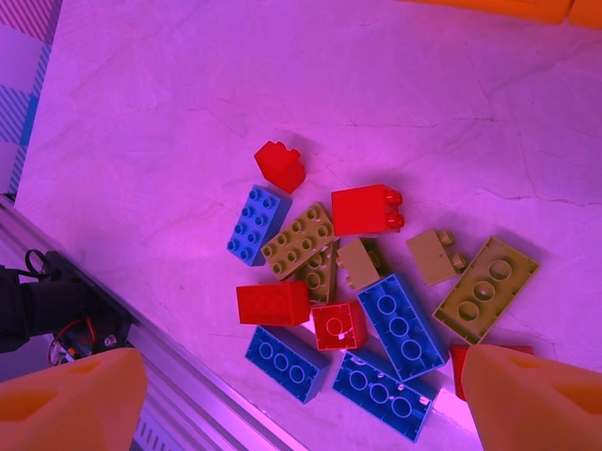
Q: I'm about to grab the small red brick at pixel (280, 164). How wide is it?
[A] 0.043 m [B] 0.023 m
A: A
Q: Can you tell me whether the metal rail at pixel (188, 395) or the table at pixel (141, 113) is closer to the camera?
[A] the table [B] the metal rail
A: B
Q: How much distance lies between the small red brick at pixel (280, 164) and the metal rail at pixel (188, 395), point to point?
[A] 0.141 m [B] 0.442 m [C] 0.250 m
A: C
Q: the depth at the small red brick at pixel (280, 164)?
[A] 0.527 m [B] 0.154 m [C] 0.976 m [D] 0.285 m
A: D
